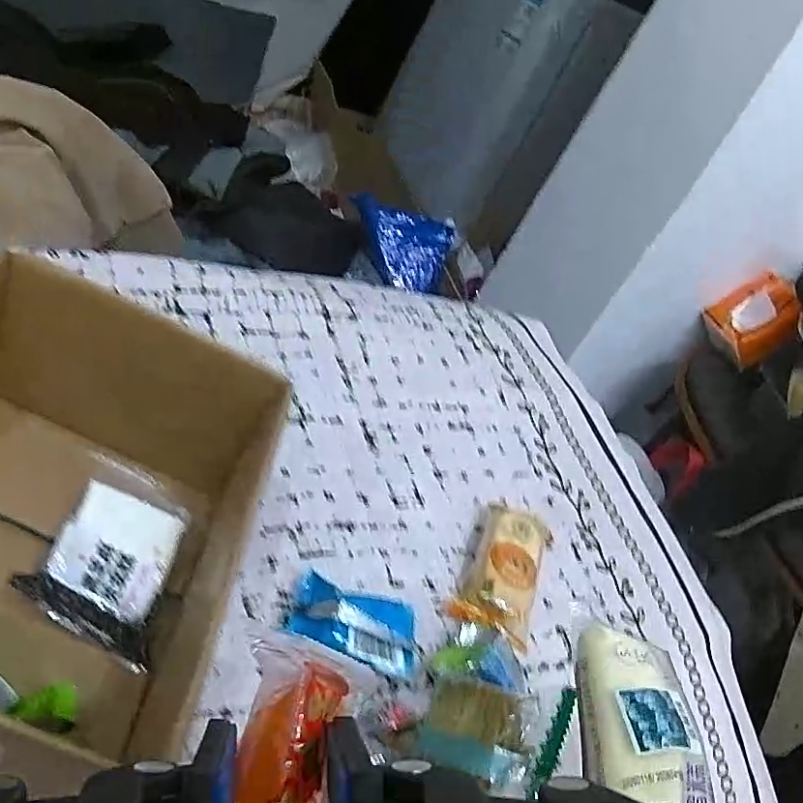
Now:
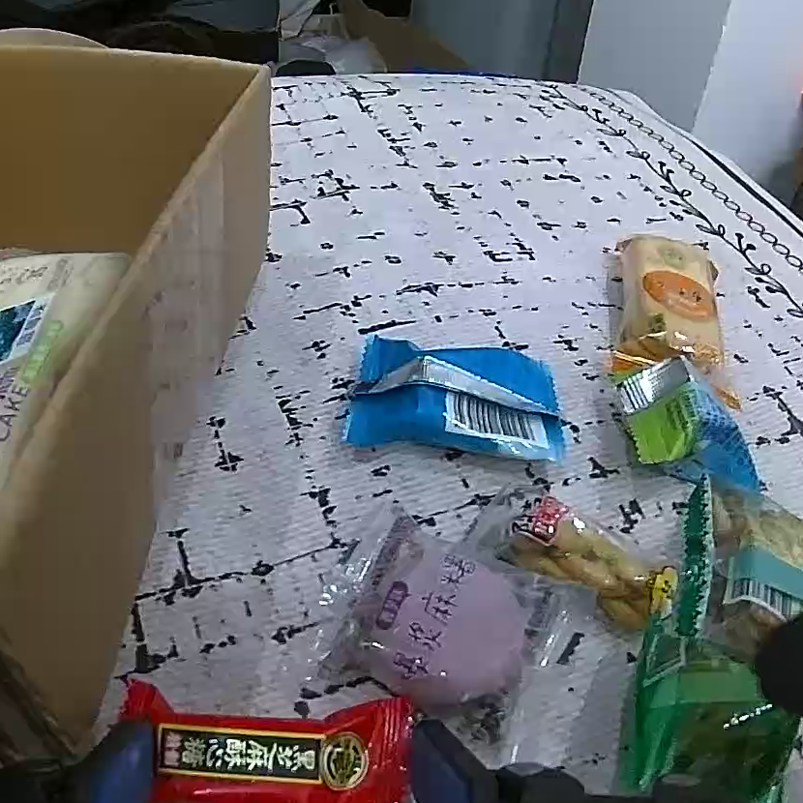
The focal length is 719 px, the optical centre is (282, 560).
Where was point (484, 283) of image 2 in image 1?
[385, 526]
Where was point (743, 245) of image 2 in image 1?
[581, 502]
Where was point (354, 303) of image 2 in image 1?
[298, 528]
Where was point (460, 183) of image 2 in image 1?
[385, 424]
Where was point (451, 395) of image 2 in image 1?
[352, 629]
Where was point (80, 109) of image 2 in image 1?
[157, 364]
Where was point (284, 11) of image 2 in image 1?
[261, 83]
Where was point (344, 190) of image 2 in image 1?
[303, 418]
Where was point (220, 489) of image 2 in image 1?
hidden
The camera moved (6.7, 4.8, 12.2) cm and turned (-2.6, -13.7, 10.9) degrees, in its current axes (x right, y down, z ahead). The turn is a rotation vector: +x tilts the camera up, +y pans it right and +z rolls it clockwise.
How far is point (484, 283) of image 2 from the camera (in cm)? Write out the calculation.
Same point in image 1: (385, 526)
Lens distortion: too large to triangulate
Depth by eye ≈ 24.9 cm
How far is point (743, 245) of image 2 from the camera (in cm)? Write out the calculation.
Same point in image 1: (581, 502)
Lens distortion: too large to triangulate
Depth by eye ≈ 27.5 cm
